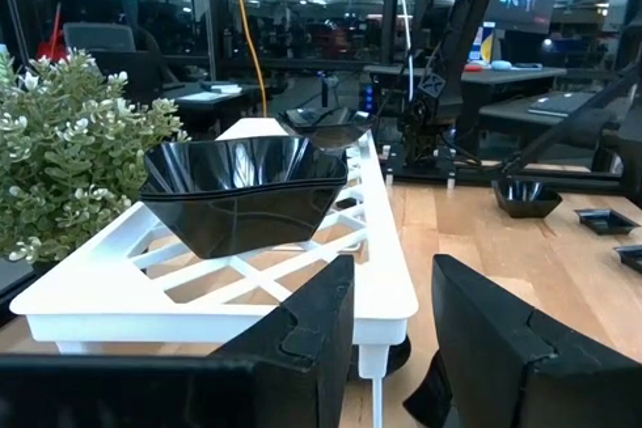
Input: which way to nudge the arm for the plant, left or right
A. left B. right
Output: A
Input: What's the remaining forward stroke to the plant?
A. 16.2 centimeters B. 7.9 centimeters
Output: A
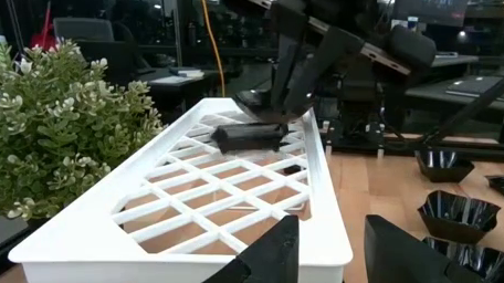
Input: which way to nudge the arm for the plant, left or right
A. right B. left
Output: B
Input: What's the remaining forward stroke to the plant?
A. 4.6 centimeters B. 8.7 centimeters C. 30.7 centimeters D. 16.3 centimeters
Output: D
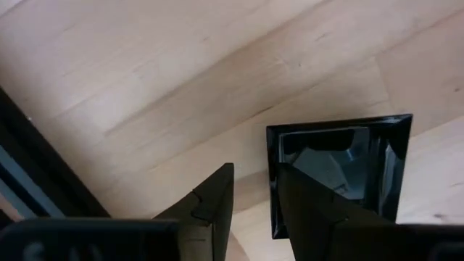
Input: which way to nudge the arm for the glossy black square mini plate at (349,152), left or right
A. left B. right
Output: B
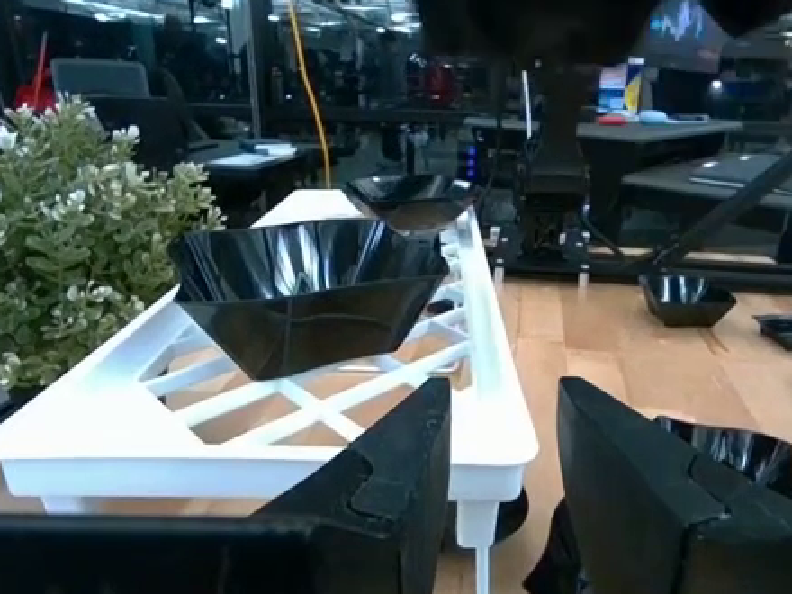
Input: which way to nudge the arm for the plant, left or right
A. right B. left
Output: B
